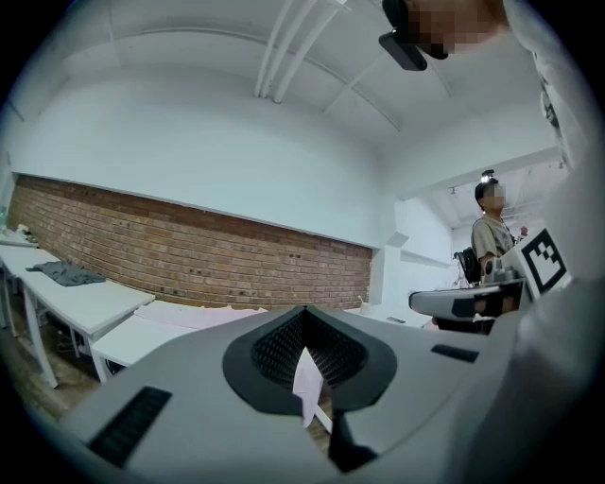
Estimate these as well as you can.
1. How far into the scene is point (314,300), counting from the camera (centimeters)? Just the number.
90.7
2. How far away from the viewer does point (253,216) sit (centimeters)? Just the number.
65.1
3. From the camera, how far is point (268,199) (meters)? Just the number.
0.694
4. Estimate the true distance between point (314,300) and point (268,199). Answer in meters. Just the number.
0.687
